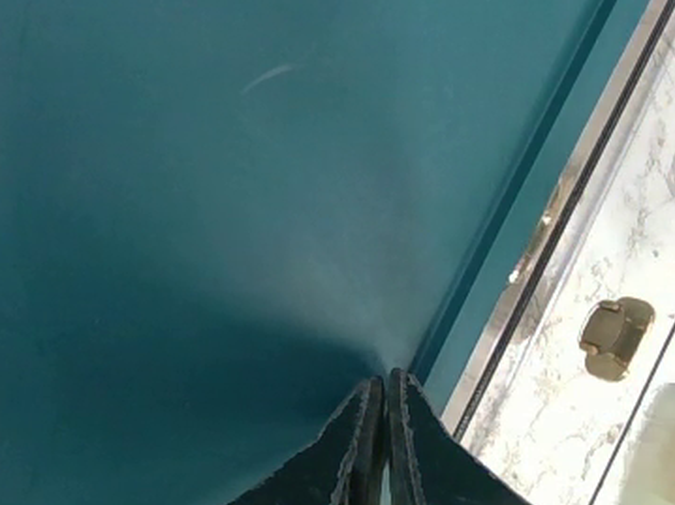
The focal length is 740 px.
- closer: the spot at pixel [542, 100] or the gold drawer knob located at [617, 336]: the spot at pixel [542, 100]
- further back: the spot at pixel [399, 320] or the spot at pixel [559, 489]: the spot at pixel [559, 489]
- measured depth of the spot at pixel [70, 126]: 122mm
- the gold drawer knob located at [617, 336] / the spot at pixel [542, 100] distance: 185mm
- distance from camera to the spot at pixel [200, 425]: 136mm
